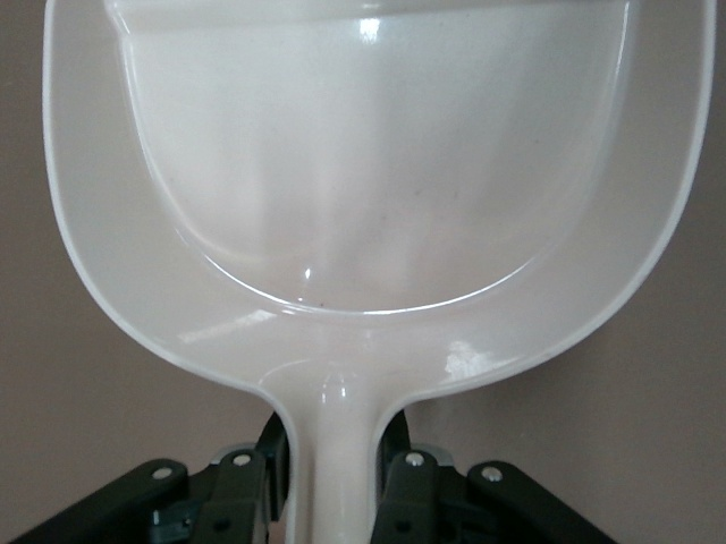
- Need depth of the spot at (x=258, y=508) from the camera. In mm, please. No need to be exact. Digits only.
= 94
- How far away does the spot at (x=202, y=371) sit from the point where this was shot? In mm, please. No need to be exact. Digits only.
= 143
- depth of the dustpan at pixel (x=363, y=170)
In mm, please. No need to be exact. Digits only. Write "NOT_FOUND" for anything that's not in the picture.
= 195
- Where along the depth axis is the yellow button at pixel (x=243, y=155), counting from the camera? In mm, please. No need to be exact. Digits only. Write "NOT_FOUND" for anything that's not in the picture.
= NOT_FOUND
